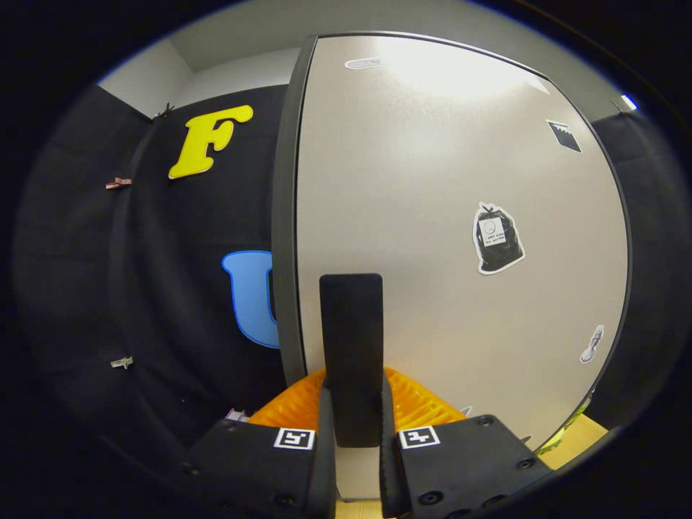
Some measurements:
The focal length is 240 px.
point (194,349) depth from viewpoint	0.571 m
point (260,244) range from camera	0.618 m
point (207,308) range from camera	0.592 m
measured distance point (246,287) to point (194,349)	0.309 m
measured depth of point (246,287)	0.595 m
